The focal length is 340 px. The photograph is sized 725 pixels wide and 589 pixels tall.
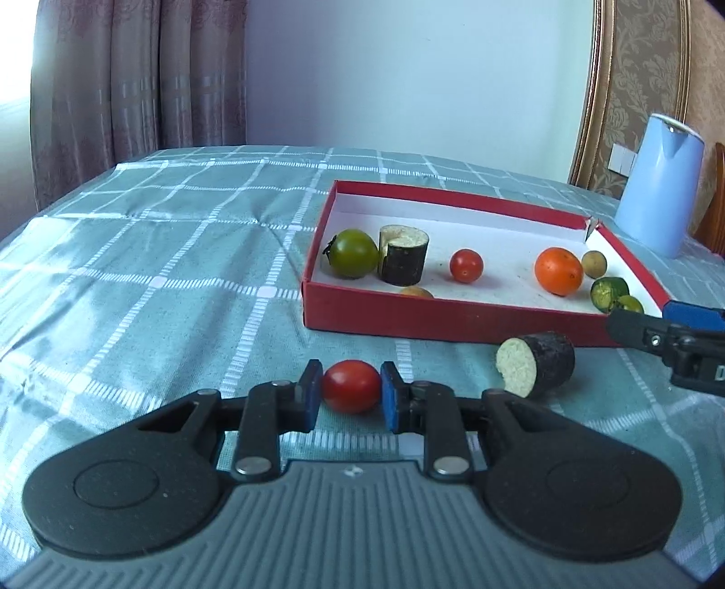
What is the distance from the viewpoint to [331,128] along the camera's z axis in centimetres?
115.6

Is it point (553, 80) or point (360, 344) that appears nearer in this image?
point (360, 344)

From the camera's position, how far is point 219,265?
25.2 centimetres

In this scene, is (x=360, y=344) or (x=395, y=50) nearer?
(x=360, y=344)

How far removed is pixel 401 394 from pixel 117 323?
7.60 inches

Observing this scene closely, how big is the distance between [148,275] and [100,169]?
743 millimetres

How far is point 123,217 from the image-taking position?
31.9 centimetres

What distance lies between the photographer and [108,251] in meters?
0.259

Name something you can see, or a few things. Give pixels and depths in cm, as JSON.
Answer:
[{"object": "tabletop", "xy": [135, 271], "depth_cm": 23.7}, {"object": "red cherry tomato", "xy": [351, 385], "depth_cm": 14.1}, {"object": "red tray", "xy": [453, 317], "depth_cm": 18.9}]

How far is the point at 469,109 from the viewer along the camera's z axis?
97.9cm

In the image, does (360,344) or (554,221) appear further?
(554,221)

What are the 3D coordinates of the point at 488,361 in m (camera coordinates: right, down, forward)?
(0.083, 0.046, 0.192)

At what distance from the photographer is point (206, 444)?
0.073m

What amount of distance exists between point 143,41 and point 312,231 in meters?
0.849

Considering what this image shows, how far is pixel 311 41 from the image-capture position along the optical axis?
98.1 cm

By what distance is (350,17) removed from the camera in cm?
90.3

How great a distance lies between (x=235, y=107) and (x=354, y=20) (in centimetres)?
58.0

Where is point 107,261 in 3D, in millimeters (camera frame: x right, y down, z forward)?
(-221, -23, 245)
